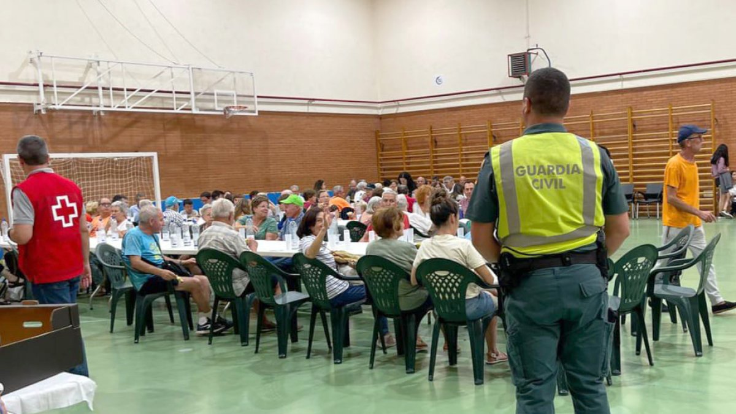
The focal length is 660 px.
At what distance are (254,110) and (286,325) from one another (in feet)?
39.6

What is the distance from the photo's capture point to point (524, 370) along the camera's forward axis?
2469 millimetres

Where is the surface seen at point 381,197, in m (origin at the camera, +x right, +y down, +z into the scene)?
(0.19, -0.14, 9.23)

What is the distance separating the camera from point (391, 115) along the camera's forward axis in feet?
67.5

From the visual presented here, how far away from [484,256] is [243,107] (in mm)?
14628

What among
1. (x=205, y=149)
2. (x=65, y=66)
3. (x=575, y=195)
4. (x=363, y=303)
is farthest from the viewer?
(x=205, y=149)

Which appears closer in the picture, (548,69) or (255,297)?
(548,69)

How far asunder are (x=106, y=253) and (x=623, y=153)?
1312 cm

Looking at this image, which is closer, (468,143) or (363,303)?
(363,303)

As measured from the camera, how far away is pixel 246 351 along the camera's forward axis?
5824 millimetres

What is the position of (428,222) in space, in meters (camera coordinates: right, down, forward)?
(0.71, 0.18, 7.73)

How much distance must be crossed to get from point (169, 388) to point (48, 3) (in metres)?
11.3

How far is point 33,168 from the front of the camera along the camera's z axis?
13.9 feet

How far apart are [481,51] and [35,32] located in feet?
36.4

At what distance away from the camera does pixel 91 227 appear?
9.57m

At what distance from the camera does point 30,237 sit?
13.5 feet

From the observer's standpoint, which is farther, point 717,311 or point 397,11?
point 397,11

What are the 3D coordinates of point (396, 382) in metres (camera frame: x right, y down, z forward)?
(0.20, 1.26, 4.72)

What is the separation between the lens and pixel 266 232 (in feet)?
25.0

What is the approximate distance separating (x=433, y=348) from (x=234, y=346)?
84.9 inches

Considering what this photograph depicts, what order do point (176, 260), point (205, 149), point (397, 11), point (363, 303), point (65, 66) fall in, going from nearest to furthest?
point (363, 303) → point (176, 260) → point (65, 66) → point (205, 149) → point (397, 11)

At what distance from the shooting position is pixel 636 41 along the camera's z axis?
51.6ft

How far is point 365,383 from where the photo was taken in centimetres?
475
